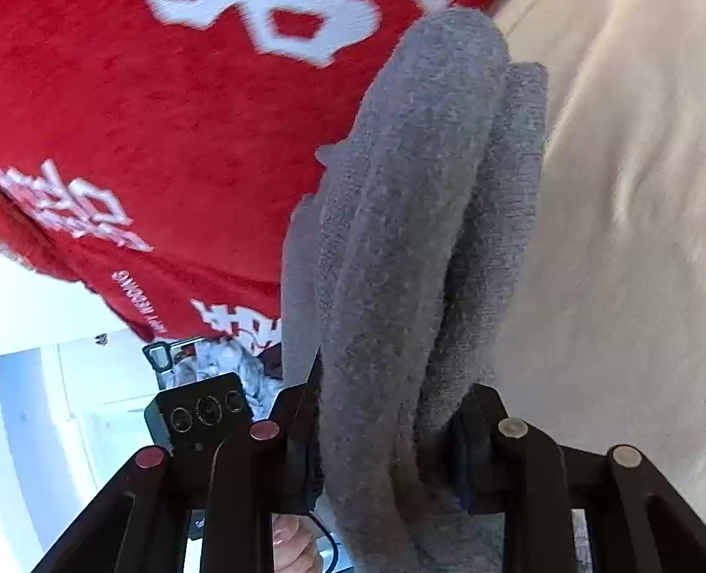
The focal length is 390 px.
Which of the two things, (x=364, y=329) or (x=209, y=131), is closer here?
(x=364, y=329)

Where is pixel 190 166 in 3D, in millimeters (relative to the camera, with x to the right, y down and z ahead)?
(-146, -103, 312)

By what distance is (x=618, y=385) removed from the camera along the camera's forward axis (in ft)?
0.524

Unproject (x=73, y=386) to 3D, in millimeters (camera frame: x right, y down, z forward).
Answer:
(-2696, 993, 2942)

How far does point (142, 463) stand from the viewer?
70mm

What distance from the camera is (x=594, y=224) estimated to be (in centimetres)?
16.6

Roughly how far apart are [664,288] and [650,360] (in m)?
0.035

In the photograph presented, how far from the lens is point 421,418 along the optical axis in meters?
0.092

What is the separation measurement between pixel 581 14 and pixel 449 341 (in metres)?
0.184

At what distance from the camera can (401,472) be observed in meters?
0.087

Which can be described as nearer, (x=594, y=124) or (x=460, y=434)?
(x=460, y=434)

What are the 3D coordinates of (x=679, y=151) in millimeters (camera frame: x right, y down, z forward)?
(135, -54, 112)

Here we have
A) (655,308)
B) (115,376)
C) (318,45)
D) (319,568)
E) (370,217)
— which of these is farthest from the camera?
(115,376)

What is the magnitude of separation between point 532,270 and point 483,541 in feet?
0.557

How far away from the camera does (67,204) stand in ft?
1.251

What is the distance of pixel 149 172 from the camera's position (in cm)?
31.9

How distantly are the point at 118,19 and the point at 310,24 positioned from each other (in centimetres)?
12.4

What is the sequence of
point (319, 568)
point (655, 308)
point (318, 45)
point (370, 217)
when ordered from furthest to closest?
1. point (319, 568)
2. point (318, 45)
3. point (655, 308)
4. point (370, 217)

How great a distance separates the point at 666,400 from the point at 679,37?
16.5 cm

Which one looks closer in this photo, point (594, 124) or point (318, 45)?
point (594, 124)

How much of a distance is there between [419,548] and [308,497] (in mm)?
40

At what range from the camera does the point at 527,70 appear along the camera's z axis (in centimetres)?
7.8

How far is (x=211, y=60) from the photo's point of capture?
203 millimetres
